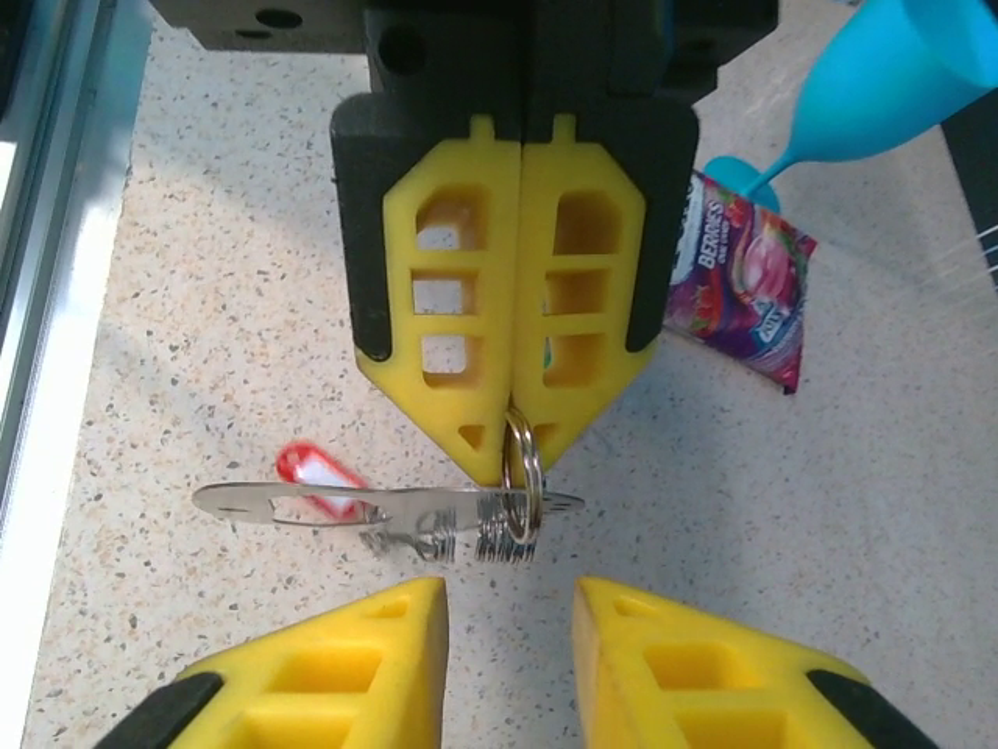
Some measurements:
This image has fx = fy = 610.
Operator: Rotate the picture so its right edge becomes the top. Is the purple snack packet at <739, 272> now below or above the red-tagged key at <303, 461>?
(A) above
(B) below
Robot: A
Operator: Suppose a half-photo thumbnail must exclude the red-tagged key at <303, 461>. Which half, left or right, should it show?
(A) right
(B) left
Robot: A
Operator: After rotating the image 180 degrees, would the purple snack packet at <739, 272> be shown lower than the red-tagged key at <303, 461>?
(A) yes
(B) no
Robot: A
